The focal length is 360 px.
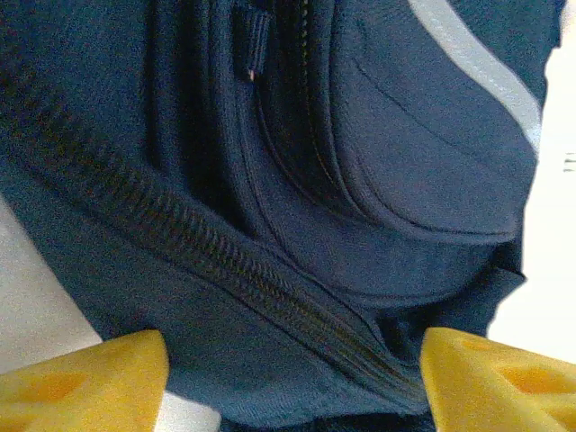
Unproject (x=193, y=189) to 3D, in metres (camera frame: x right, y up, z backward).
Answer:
(-0.024, 0.007, -0.091)

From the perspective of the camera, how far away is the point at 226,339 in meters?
0.10

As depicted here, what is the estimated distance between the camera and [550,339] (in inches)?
24.44

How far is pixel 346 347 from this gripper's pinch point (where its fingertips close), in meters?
0.02

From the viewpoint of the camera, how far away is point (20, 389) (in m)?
0.07

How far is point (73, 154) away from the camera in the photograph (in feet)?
0.23

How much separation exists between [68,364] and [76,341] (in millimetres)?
26

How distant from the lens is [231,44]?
8.6 centimetres

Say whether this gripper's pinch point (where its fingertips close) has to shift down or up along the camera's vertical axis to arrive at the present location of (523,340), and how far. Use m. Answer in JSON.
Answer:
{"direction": "down", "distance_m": 0.174}

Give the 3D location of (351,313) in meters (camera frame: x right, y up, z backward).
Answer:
(0.020, -0.031, -0.111)

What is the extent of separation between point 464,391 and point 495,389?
0.036 feet

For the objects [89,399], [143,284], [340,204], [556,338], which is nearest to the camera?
[89,399]

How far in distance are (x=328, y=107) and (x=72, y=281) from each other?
0.08m

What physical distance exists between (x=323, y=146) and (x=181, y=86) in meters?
0.04

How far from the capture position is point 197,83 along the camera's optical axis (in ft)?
0.28

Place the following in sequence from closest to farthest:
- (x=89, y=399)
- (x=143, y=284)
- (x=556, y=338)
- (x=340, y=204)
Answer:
(x=89, y=399)
(x=143, y=284)
(x=340, y=204)
(x=556, y=338)

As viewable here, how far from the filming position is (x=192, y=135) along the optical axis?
3.47 inches

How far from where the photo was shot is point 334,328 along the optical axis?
0.342 feet

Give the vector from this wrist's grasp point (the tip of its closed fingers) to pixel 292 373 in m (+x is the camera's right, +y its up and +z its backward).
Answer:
(-0.001, -0.012, -0.010)

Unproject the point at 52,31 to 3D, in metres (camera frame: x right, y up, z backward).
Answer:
(-0.047, 0.037, -0.070)

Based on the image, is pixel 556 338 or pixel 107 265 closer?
pixel 107 265

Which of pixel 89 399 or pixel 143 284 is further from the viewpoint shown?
pixel 143 284

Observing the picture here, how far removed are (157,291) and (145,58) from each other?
0.06 metres

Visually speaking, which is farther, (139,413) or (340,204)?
(340,204)

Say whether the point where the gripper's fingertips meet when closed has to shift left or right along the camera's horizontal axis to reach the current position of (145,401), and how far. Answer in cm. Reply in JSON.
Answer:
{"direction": "left", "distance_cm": 3.5}

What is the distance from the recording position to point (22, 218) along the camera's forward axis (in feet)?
0.26

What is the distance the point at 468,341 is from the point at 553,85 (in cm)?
62.6
